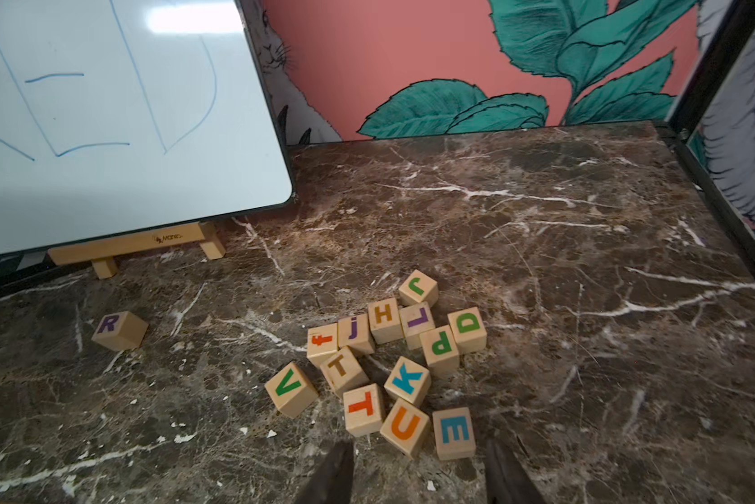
which way must the whiteboard seen at (134, 134) travel sideways to end up centred in the photo?
[A] right
[B] left

[A]

In terms of horizontal position, is the gripper to the right of the light-wood letter block seen at (290, 390)?
[A] No
[B] Yes

[B]

Ignoring left and right, is the whiteboard seen at (134, 134) up or down from the light-wood letter block seen at (290, 390) in the picture?
[A] up
[B] down

[A]

